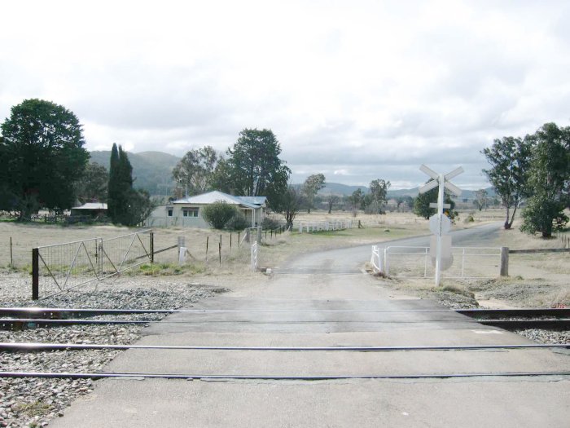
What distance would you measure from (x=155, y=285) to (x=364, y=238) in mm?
31917

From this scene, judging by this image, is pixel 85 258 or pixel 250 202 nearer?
pixel 85 258

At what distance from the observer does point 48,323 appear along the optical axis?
961cm

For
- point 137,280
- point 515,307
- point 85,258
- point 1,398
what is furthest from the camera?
point 85,258

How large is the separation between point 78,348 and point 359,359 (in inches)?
175

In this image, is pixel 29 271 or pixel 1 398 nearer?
pixel 1 398

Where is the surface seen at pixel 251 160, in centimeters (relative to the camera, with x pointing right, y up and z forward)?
(-525, 834, 7688)

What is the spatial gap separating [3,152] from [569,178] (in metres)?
62.5

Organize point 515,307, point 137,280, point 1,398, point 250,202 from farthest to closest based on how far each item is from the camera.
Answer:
point 250,202, point 137,280, point 515,307, point 1,398

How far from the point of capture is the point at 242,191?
77.6 m

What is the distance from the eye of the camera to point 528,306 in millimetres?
12492

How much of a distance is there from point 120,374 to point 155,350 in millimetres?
1183

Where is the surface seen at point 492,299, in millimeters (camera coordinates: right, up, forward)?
(5921, -2443, 14148)

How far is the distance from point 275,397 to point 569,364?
4521 mm

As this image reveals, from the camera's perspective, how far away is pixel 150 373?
6734 millimetres

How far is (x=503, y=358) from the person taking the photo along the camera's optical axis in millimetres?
7578

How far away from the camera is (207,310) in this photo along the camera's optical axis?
11.0m

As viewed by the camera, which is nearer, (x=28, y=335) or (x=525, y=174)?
(x=28, y=335)

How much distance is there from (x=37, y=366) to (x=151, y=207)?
5075cm

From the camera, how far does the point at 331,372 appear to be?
269 inches

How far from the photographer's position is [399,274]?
2012 cm

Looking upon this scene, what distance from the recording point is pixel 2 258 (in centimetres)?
2234

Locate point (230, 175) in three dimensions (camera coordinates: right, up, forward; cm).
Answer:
(-861, 599, 7756)
